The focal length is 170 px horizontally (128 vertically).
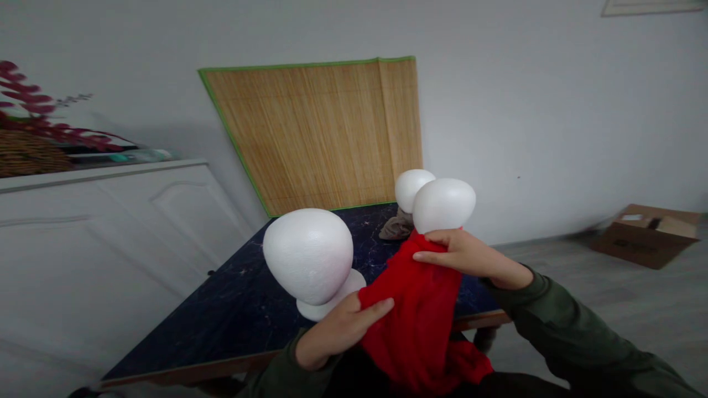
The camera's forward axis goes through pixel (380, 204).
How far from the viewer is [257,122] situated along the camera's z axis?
0.735 metres

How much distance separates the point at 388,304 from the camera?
20.8 cm

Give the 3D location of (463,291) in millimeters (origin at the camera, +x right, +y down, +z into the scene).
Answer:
(191, 266, 402)

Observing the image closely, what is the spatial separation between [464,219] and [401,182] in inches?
11.04

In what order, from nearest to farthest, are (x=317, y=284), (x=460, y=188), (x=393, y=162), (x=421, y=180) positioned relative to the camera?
(x=317, y=284) < (x=460, y=188) < (x=421, y=180) < (x=393, y=162)

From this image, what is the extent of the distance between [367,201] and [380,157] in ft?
1.032

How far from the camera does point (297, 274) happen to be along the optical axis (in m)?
0.274

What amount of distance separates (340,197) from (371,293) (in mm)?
770

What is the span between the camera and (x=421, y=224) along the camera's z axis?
46.6cm

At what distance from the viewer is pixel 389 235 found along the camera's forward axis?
62.4 cm

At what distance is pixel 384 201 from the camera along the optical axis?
978 millimetres

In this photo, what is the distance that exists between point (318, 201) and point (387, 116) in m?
0.639

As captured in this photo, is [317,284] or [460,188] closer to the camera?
[317,284]

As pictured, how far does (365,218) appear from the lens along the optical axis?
835mm

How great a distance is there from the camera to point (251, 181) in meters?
0.835

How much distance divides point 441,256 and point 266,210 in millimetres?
1006

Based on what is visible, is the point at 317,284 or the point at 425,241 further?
the point at 317,284

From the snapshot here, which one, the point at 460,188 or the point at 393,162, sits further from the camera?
the point at 393,162

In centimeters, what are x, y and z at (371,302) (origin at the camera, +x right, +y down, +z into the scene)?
(-1.1, 15.7, 21.0)

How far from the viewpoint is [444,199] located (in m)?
0.436

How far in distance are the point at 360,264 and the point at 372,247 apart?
0.092 m

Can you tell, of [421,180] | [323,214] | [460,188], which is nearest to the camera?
[323,214]

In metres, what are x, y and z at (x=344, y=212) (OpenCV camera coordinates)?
(-0.203, 0.058, 0.974)
